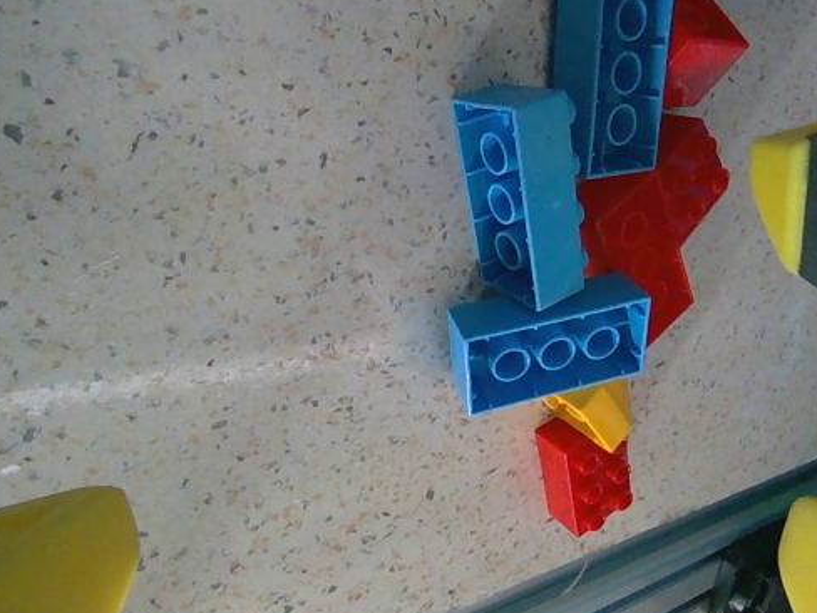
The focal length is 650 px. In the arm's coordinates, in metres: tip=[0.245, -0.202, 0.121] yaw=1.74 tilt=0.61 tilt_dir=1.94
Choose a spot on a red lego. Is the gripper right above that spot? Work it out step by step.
Red lego: at (586, 478)
Where the gripper would land: (229, 297)
Offset right in the picture ≈ 0.124 m
Offset up in the picture ≈ -0.098 m
Picture right, in the arm's axes = (cos(yaw), sin(yaw)) = (cos(1.74), sin(1.74)) = (-0.168, 0.986)
Picture up, in the arm's axes = (-sin(yaw), cos(yaw)) = (-0.986, -0.168)
Move = offset right × picture right + offset up × picture up = 0.124 × (-0.168, 0.986) + (-0.098) × (-0.986, -0.168) = (0.076, 0.139) m
Goal = tip + move = (0.245, -0.202) + (0.076, 0.139) = (0.321, -0.063) m
Length of the move = √(0.076² + 0.139²) = 0.158 m
Lined up (within 0.02 m)? 0.158 ≥ 0.02, so no
